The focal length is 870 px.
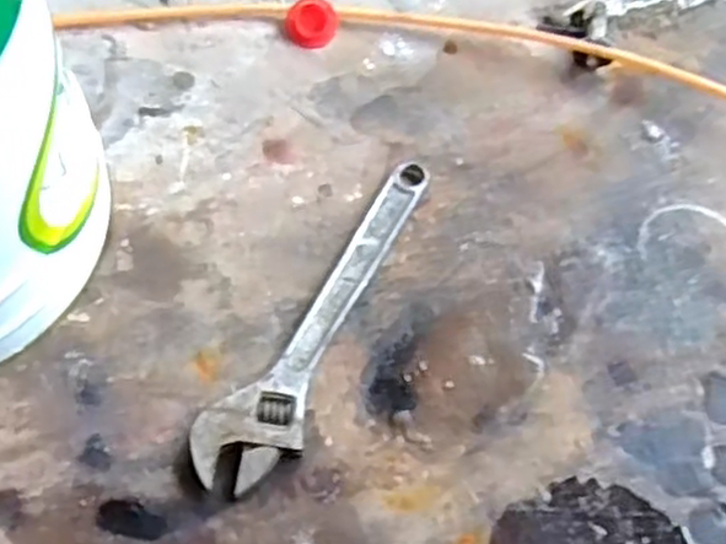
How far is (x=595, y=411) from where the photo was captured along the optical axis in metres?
0.617

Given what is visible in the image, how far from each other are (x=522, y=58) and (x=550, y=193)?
13.2 cm

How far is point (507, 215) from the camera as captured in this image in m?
0.679

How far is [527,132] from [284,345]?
10.74 inches

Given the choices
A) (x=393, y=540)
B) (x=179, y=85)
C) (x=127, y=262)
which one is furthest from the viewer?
(x=179, y=85)

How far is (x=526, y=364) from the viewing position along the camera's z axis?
24.67 inches

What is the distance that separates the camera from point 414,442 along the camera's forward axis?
1.955 ft

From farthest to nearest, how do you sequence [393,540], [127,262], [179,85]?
[179,85] → [127,262] → [393,540]

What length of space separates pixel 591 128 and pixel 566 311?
171 millimetres

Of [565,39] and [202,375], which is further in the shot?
[565,39]

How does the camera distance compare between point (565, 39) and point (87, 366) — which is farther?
point (565, 39)

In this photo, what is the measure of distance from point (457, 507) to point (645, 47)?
435 millimetres

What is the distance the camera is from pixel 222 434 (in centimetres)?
57.2

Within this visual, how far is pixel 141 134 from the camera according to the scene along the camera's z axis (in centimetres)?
67.9

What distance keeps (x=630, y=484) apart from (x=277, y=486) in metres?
0.233

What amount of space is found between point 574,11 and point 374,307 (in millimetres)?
328

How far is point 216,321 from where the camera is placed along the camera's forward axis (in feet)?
2.042

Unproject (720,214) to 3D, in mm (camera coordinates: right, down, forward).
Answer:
(277, -46, 698)

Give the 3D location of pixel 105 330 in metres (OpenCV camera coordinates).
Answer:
(-0.183, 0.042, 0.610)

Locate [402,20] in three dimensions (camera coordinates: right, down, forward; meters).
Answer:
(0.034, -0.220, 0.752)

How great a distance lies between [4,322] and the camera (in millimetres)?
568

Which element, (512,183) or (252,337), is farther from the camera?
(512,183)

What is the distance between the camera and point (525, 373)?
623 millimetres
